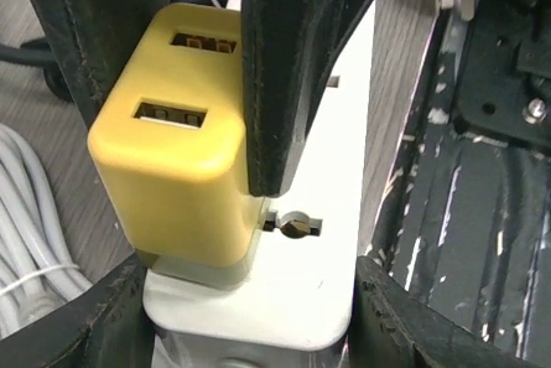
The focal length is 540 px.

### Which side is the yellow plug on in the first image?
Left.

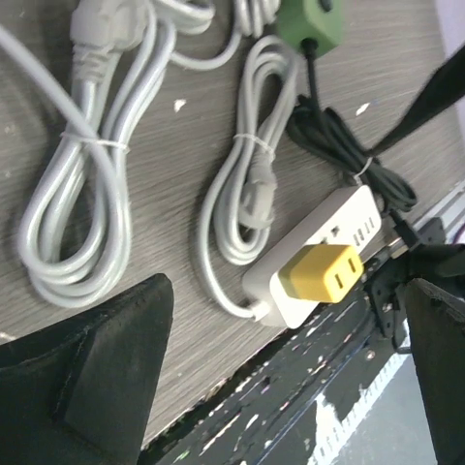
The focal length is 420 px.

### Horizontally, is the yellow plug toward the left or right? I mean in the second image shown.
Right.

